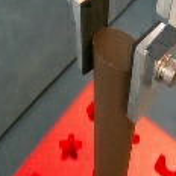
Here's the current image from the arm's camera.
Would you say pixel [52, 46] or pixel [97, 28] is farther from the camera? pixel [52, 46]
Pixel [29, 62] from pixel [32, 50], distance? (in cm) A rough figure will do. 2
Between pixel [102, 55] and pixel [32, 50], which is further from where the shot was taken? pixel [32, 50]
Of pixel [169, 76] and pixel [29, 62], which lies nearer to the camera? pixel [169, 76]
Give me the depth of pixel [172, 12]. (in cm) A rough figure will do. 11
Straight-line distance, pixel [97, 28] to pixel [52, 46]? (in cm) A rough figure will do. 37
